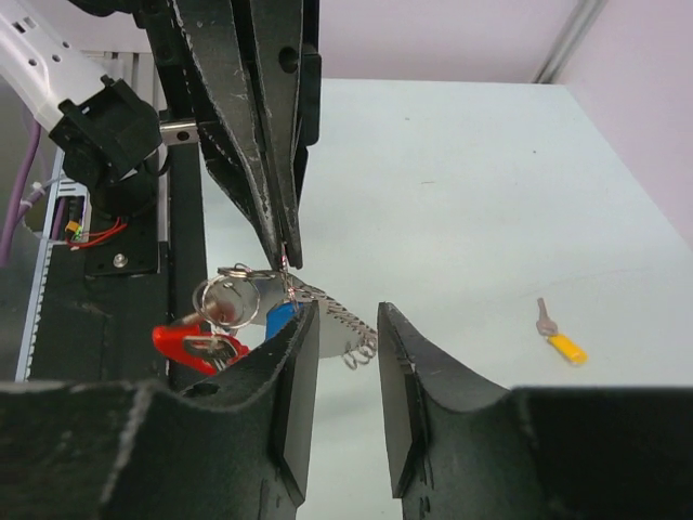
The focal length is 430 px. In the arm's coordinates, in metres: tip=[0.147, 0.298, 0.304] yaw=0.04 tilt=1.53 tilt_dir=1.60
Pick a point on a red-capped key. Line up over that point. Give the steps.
Red-capped key: pixel (208, 352)
Where the gripper would land: (293, 470)
Offset right in the picture ≈ -0.053 m
Offset up in the picture ≈ 0.002 m
Picture right, in the arm's axes = (cos(yaw), sin(yaw)) = (cos(0.04), sin(0.04)) = (0.999, 0.040)
Picture up, in the arm's axes = (-sin(yaw), cos(yaw)) = (-0.040, 0.999)
Move = offset right × picture right + offset up × picture up = -0.053 × (0.999, 0.040) + 0.002 × (-0.040, 0.999) = (-0.053, 0.000) m
Goal = tip + move = (0.147, 0.298) + (-0.053, 0.000) = (0.094, 0.298) m
Distance to move = √((-0.053)² + 0.000²) = 0.053 m
Lined up before the move (within 0.02 m)? 0.053 ≥ 0.02, so no
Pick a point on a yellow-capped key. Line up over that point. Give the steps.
Yellow-capped key: pixel (547, 327)
Where the gripper would land: (293, 470)
Offset right in the picture ≈ 0.291 m
Offset up in the picture ≈ 0.164 m
Picture right, in the arm's axes = (cos(yaw), sin(yaw)) = (cos(0.04), sin(0.04)) = (0.999, 0.040)
Picture up, in the arm's axes = (-sin(yaw), cos(yaw)) = (-0.040, 0.999)
Move = offset right × picture right + offset up × picture up = 0.291 × (0.999, 0.040) + 0.164 × (-0.040, 0.999) = (0.284, 0.175) m
Goal = tip + move = (0.147, 0.298) + (0.284, 0.175) = (0.431, 0.473) m
Distance to move = √(0.284² + 0.175²) = 0.334 m
Lined up before the move (within 0.02 m)? 0.334 ≥ 0.02, so no
